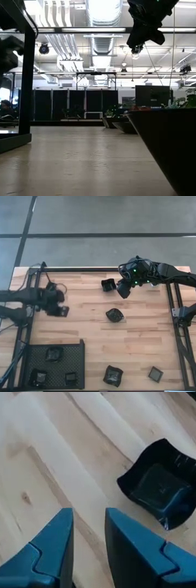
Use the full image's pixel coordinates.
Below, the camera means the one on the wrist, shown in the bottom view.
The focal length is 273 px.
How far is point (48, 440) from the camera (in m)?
0.407
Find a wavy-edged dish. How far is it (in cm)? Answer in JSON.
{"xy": [167, 488], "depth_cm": 34.3}
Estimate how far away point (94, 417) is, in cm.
40.7
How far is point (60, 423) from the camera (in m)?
0.414
